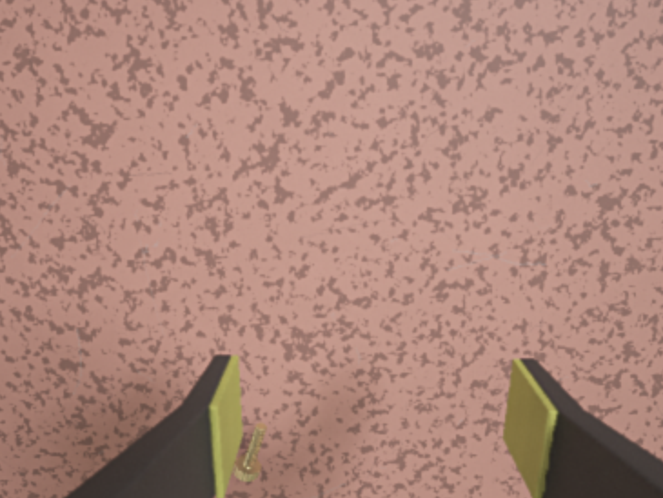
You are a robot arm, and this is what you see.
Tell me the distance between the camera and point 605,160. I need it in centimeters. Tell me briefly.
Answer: Maybe 18.4 cm.
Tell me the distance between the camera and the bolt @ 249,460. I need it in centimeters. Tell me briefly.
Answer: Maybe 21.3 cm.
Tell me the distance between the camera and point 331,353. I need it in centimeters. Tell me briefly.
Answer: Maybe 20.8 cm.
